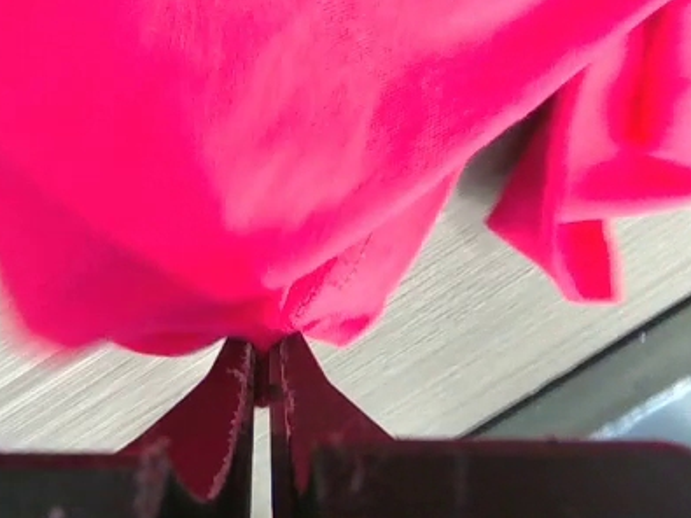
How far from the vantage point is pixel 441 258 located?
0.26 meters

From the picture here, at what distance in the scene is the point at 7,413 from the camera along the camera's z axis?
206mm

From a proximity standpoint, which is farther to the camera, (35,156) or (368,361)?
(368,361)

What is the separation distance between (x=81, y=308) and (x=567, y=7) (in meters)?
0.14

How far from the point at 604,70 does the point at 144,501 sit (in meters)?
0.20

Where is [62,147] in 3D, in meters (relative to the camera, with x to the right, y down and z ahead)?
(-0.060, -0.024, 0.141)

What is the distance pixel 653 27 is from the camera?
0.19m

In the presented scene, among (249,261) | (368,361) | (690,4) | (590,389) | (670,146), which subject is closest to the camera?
(249,261)

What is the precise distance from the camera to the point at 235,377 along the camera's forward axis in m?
0.11

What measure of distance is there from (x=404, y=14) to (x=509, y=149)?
7.9cm

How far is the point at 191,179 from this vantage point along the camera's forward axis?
15.2 centimetres

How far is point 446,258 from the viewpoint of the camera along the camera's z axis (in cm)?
25.6

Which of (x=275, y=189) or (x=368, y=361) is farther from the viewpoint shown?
(x=368, y=361)

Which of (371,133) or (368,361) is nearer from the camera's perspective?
(371,133)

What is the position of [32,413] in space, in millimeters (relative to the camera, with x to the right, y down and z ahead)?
(-100, 49, 211)

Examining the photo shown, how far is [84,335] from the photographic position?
16.5 cm

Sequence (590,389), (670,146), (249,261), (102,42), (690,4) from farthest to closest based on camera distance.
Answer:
(590,389) → (670,146) → (690,4) → (249,261) → (102,42)

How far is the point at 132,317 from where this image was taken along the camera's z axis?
0.522ft

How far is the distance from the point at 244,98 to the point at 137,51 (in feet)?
0.09

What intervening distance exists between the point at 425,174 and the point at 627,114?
0.259 feet

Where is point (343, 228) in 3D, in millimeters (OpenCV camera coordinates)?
(-1, -7, 163)

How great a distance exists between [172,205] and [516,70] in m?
0.09

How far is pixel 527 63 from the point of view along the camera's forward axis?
0.574ft
